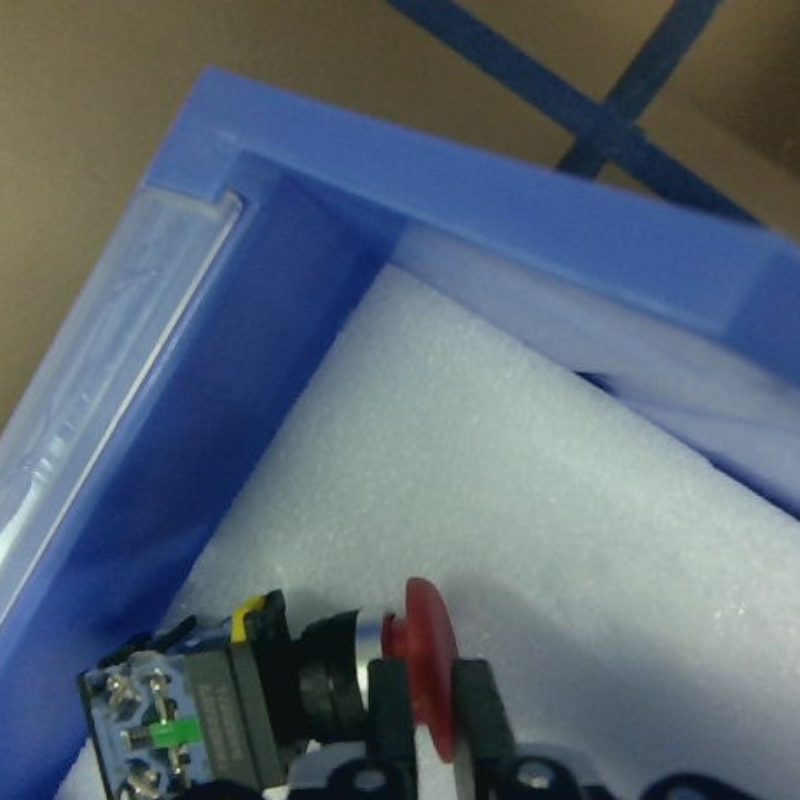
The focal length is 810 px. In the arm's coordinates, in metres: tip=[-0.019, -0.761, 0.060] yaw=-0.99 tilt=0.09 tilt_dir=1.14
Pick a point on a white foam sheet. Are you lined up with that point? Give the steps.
White foam sheet: pixel (664, 624)
Where the gripper would land: (427, 712)
Error right in the image ≈ 0.056 m
Error up in the image ≈ 0.007 m
Image right, in the arm's axes = (cos(yaw), sin(yaw)) = (cos(-0.99), sin(-0.99)) = (0.549, -0.836)
Image up, in the arm's axes = (-sin(yaw), cos(yaw)) = (0.836, 0.549)
Move = error right × image right + error up × image up = 0.056 × (0.549, -0.836) + 0.007 × (0.836, 0.549) = (0.037, -0.043) m
New position = tip + move = (-0.019, -0.761) + (0.037, -0.043) = (0.018, -0.804) m
Distance to move = √(0.037² + (-0.043)²) = 0.057 m
Lined up (within 0.02 m)? 0.057 ≥ 0.02, so no
